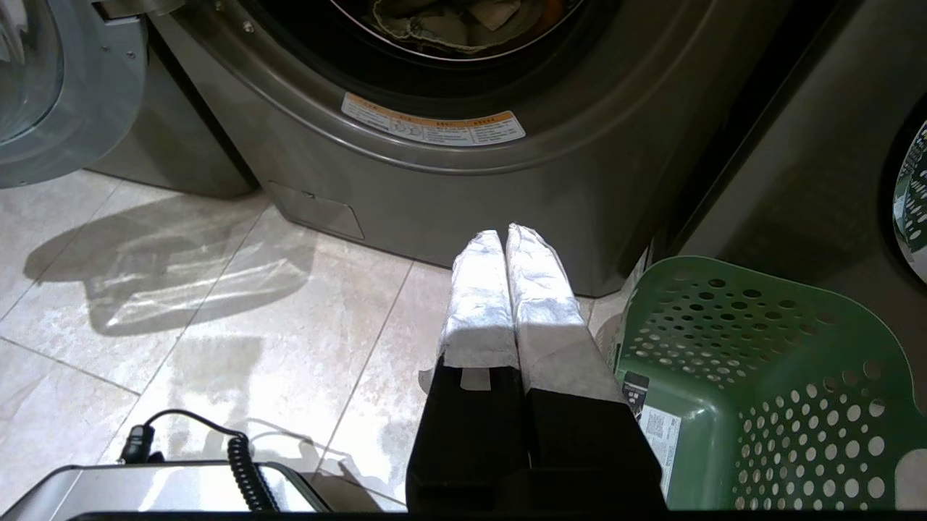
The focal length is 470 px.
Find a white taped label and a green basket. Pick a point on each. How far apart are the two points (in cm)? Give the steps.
White taped label: pixel (494, 129), depth ≈ 56.3 cm
Green basket: pixel (770, 360), depth ≈ 61.6 cm
Offset across the image ≈ 47.4 cm
Depth offset = 61.6 − 56.3 = 5.3 cm
Straight-line distance = √(offset across the image² + depth offset²) = √(47.4² + 5.3²) = 47.7 cm
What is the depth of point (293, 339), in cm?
80.8
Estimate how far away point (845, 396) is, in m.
0.510
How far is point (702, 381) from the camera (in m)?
0.721
